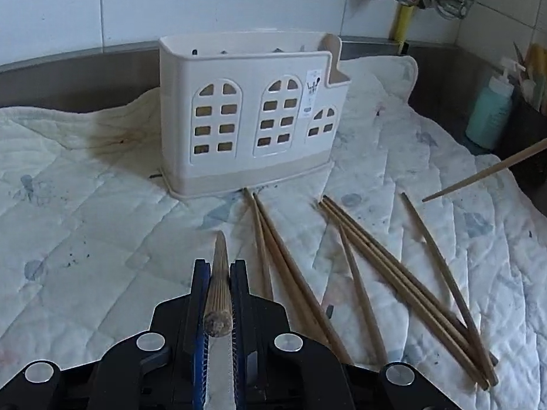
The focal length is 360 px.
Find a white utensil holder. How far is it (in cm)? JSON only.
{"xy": [249, 105], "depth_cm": 31.1}
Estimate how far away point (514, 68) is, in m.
0.429
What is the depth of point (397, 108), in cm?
54.9
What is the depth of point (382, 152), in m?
0.444
